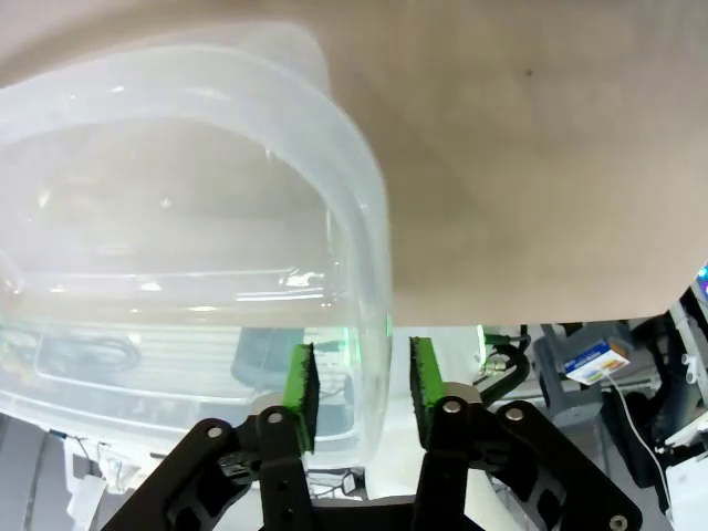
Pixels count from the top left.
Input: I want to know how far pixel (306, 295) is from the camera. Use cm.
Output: 23.5
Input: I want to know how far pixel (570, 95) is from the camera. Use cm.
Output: 14.4
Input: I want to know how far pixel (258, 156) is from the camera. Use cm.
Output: 17.4
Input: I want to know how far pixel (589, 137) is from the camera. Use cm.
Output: 15.8
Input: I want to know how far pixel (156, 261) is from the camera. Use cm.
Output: 23.0
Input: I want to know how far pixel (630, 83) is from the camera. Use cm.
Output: 13.4
